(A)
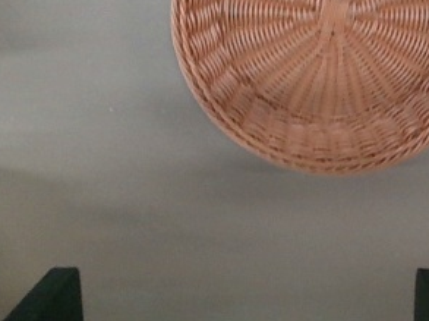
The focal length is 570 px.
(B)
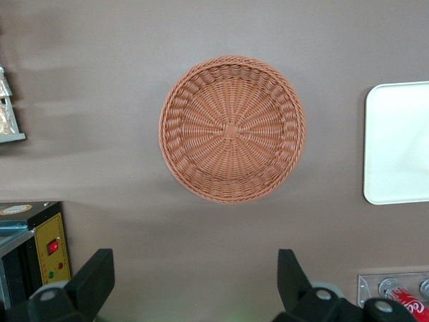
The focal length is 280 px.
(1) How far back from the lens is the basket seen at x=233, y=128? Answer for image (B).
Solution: about 60 cm
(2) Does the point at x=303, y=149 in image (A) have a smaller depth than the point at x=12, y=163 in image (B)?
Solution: yes
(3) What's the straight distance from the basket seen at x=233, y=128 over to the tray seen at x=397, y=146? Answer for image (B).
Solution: about 36 cm
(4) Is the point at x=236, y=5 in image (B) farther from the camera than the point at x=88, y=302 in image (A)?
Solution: no
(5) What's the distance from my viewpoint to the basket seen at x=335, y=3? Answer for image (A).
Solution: about 51 cm
